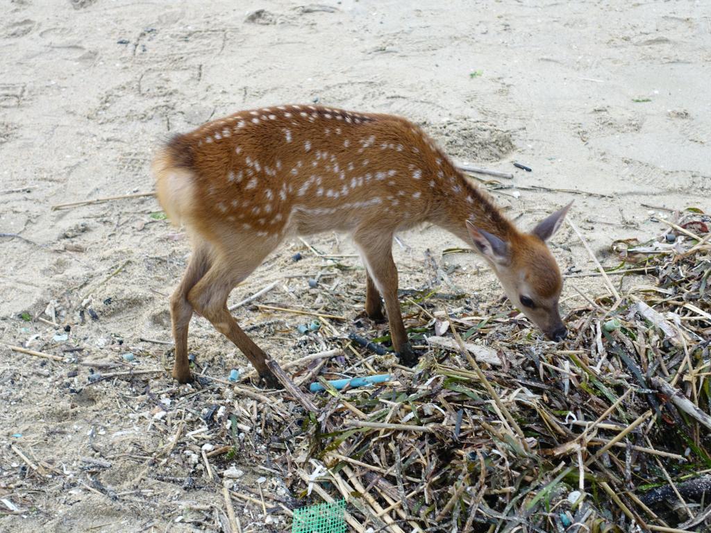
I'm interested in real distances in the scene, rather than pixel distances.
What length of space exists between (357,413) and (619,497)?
1.32 m

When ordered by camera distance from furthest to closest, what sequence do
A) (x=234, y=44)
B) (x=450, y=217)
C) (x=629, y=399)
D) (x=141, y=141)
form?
(x=234, y=44), (x=141, y=141), (x=450, y=217), (x=629, y=399)

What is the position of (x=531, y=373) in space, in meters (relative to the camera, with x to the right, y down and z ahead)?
(0.94, 0.57, 4.07)

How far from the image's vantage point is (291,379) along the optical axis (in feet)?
14.3

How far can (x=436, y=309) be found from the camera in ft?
16.8

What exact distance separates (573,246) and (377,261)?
1.71 meters

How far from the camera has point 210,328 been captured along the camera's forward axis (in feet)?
16.6

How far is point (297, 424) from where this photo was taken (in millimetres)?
4156

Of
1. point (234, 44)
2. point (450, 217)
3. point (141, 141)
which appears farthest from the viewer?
point (234, 44)

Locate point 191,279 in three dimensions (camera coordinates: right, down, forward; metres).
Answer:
(-1.00, 0.08, 4.67)

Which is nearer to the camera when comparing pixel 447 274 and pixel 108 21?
pixel 447 274

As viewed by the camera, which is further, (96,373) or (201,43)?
(201,43)

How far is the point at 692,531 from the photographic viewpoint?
3516mm

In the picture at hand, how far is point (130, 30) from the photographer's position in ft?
27.0

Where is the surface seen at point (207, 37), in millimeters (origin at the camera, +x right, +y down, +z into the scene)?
(-1574, -2429, 8109)

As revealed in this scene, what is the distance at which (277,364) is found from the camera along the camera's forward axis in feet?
14.4

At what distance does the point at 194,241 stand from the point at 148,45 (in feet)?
13.6

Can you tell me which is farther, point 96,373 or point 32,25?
point 32,25

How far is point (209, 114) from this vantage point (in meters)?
6.94

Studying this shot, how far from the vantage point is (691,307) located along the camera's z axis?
4.46m

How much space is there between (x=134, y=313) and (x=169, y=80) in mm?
3233

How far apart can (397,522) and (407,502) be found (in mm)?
98

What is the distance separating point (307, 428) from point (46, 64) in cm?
550
